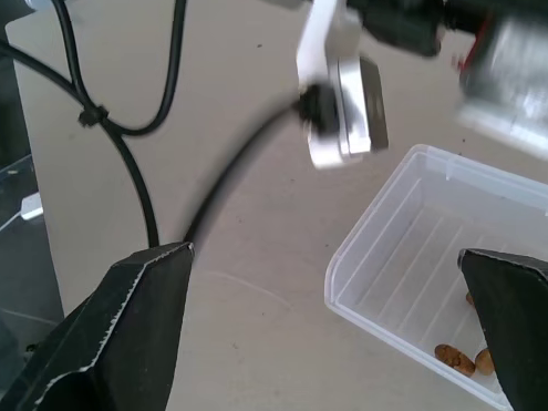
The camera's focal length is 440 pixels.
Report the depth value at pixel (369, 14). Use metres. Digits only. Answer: 0.144
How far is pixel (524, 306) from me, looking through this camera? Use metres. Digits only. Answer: 0.076
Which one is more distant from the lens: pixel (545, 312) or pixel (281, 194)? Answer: pixel (281, 194)
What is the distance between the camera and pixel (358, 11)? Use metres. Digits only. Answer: 0.146
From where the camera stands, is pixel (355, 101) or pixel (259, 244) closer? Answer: pixel (355, 101)
